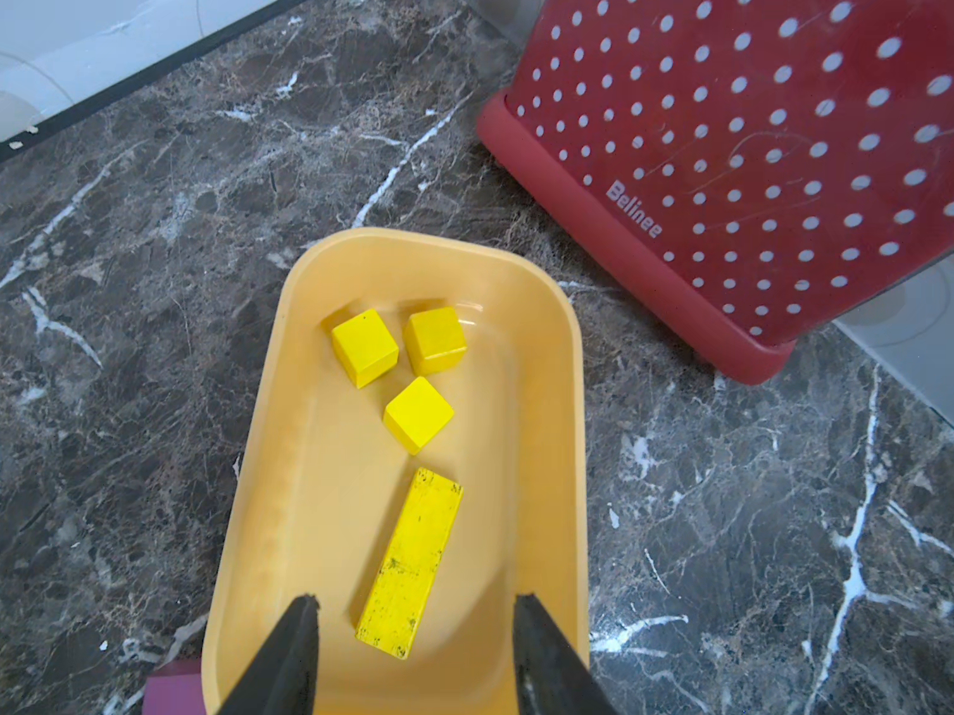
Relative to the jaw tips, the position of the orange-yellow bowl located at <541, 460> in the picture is higher.
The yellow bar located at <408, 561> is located 0.15 m from the end effector's fingertips.
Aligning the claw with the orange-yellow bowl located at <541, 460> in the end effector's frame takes 0.07 m to the right and 0.06 m down.
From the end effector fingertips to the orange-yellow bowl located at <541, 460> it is 0.17 m.
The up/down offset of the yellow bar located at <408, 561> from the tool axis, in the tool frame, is 0.10 m down.
